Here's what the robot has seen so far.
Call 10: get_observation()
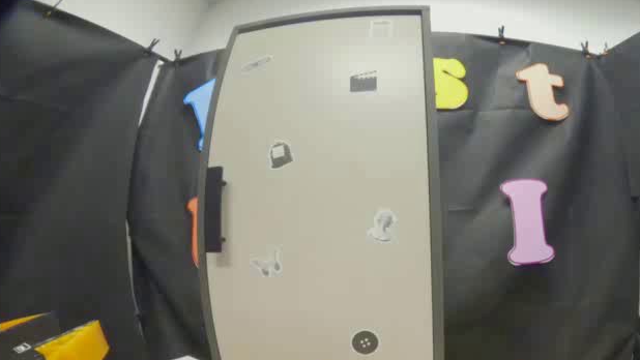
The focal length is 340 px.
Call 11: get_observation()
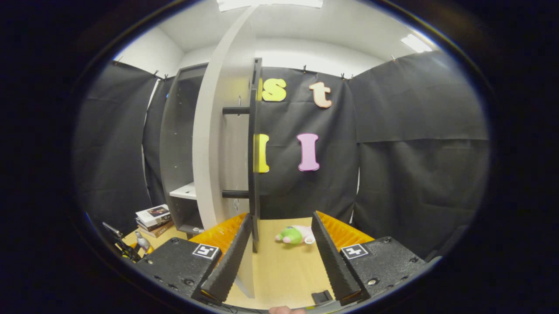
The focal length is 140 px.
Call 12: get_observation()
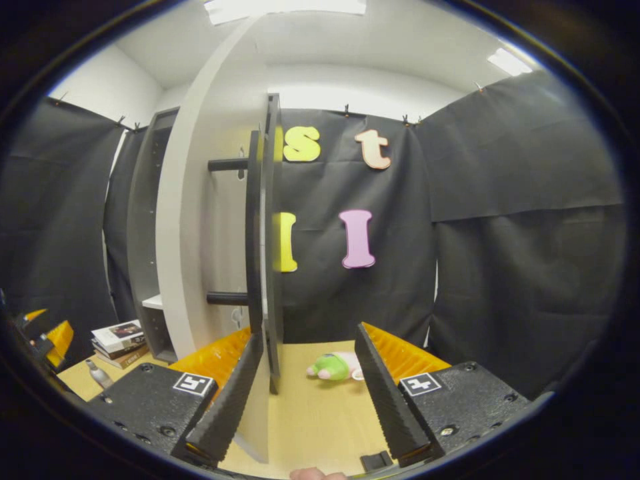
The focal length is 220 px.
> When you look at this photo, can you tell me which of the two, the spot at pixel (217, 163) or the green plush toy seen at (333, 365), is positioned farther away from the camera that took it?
Looks like the green plush toy seen at (333, 365).
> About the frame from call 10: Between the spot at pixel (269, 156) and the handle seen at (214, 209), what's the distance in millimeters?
They're about 125mm apart.
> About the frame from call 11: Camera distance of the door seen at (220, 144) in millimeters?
It's about 122mm away.
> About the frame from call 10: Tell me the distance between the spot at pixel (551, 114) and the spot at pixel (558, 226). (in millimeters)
Roughly 468mm in a straight line.
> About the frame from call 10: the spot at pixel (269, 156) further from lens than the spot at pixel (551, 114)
No.
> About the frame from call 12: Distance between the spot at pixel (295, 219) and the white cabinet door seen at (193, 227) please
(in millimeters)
I get 837mm.
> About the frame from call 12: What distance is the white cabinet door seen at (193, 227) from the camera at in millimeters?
Roughly 100mm.
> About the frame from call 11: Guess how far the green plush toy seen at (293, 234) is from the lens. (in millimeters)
That's 524mm.
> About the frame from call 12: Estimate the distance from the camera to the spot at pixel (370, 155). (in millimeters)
Estimated at 987mm.
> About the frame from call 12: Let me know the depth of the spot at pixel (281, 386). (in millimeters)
It's roughly 483mm from the lens.
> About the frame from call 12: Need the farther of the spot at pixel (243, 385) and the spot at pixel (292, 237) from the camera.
The spot at pixel (292, 237) is further away.
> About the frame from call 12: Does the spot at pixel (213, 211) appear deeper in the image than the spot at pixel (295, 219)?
No.
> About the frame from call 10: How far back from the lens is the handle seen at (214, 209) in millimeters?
512mm.
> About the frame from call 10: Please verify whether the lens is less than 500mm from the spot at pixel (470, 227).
No.
